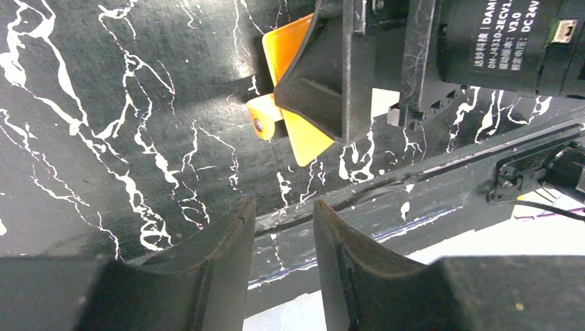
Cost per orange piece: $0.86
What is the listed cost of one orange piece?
One orange piece is listed at $0.86.

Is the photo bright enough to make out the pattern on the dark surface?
Yes, the lighting is bright enough to show the pattern clearly.

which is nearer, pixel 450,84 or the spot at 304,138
Pixel 450,84.

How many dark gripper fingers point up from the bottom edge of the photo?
Two dark gripper fingers point up from the bottom edge.

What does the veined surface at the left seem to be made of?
It seems to be black marble or a marble-look material.

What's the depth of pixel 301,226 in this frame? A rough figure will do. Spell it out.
Thirty-four centimetres.

